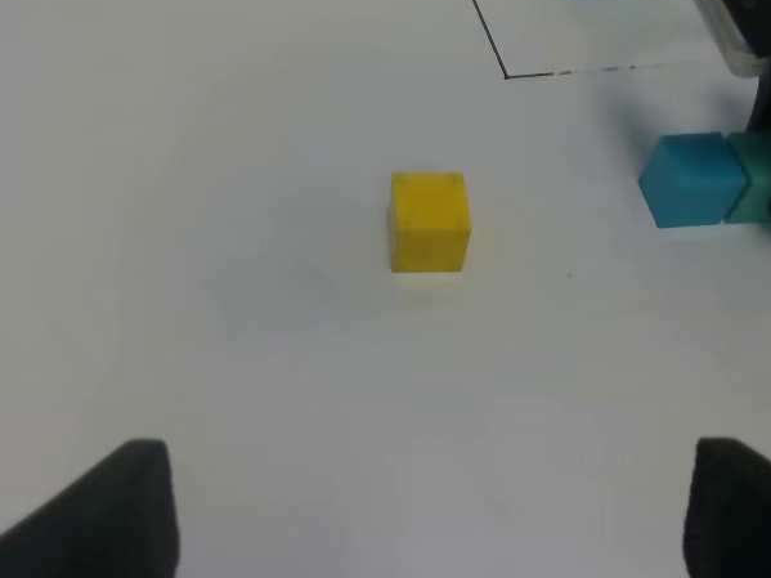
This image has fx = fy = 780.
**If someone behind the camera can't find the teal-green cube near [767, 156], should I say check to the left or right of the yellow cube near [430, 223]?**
right

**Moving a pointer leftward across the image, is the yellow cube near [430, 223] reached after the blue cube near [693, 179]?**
yes

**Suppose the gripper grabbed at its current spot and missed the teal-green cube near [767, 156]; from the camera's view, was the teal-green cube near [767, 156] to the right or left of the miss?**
right

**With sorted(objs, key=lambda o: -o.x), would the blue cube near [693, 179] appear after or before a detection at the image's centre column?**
before

